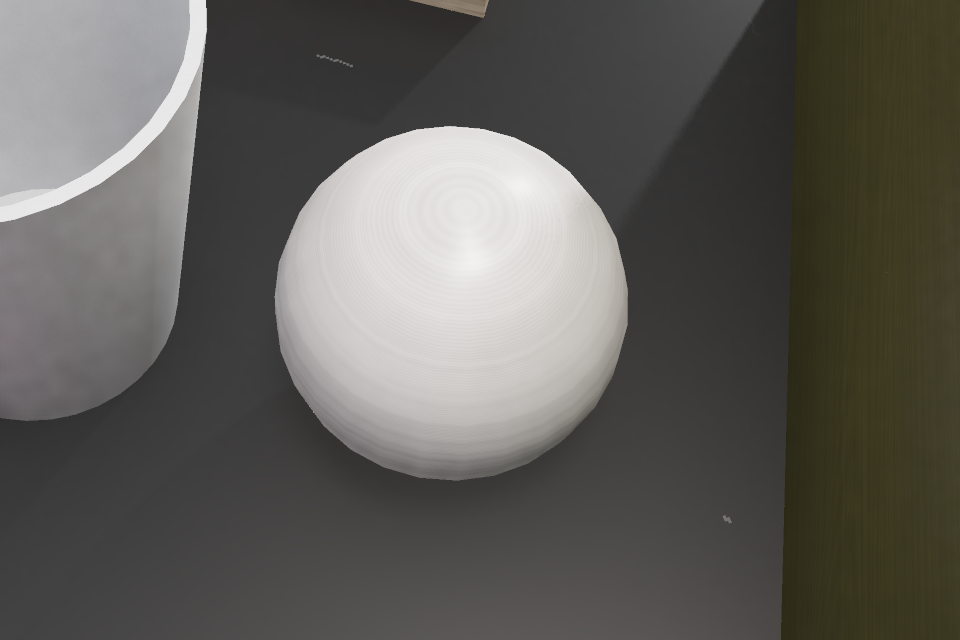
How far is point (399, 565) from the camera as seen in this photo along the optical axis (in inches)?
14.60

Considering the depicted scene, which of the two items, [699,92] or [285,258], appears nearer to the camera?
[285,258]

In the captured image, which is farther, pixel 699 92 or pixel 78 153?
pixel 699 92

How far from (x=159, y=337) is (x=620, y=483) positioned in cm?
10.8

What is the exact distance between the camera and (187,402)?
386 mm

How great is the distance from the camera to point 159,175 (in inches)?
12.26

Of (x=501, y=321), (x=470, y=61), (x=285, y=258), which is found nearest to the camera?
(x=501, y=321)

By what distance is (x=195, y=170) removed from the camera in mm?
416

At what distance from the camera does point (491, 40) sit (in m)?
0.441

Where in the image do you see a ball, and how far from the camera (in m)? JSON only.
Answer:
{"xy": [451, 303], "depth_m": 0.323}

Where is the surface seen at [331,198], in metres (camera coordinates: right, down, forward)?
(-0.030, -0.024, 0.341)

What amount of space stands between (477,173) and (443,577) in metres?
0.092

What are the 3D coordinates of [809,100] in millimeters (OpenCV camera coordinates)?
(81, -54, 420)

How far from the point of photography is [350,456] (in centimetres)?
38.2

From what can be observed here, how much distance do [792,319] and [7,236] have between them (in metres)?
0.191

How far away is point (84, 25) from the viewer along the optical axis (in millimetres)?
359

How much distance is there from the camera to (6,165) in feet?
1.299

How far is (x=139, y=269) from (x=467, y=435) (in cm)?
7.2
